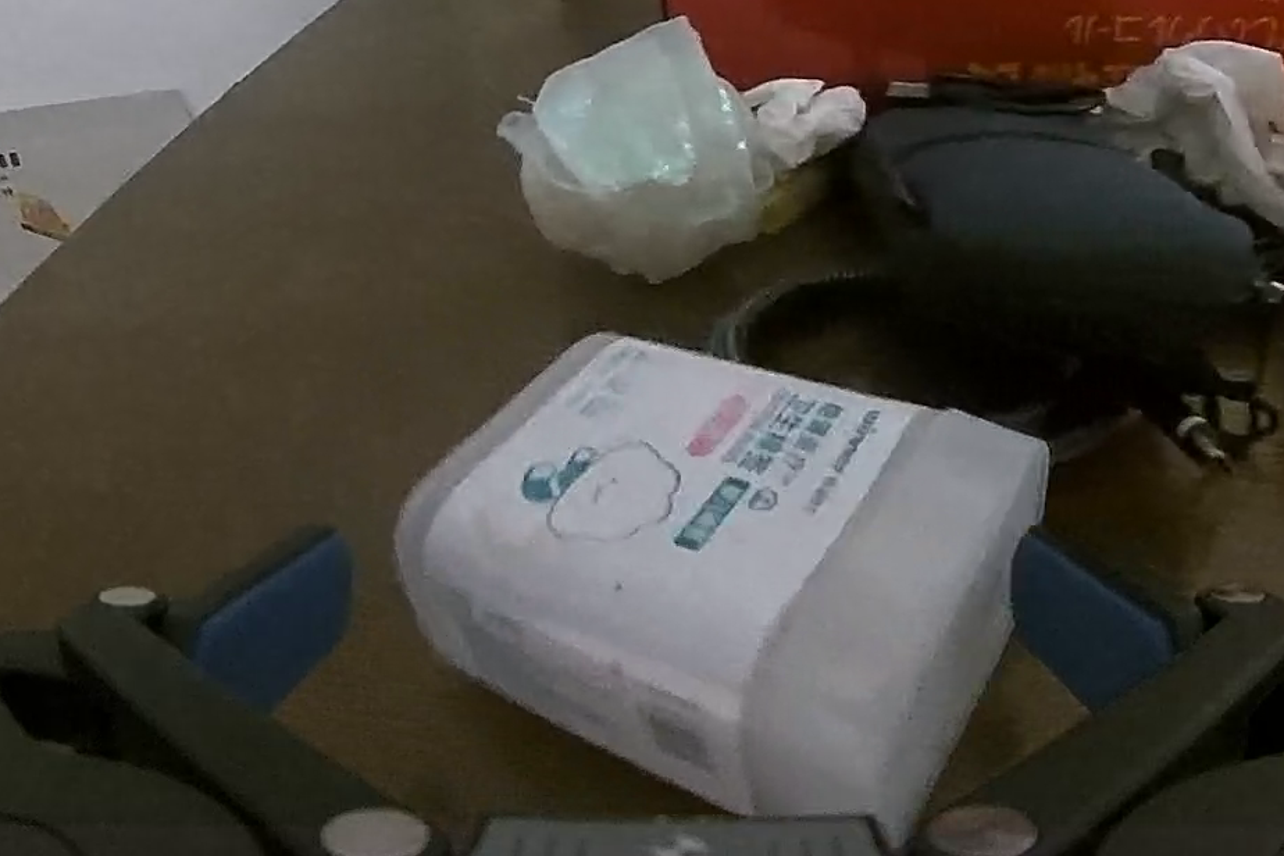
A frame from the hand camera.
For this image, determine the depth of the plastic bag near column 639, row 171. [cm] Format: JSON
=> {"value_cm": 23.5}
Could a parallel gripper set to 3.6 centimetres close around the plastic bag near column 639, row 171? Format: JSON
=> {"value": false}
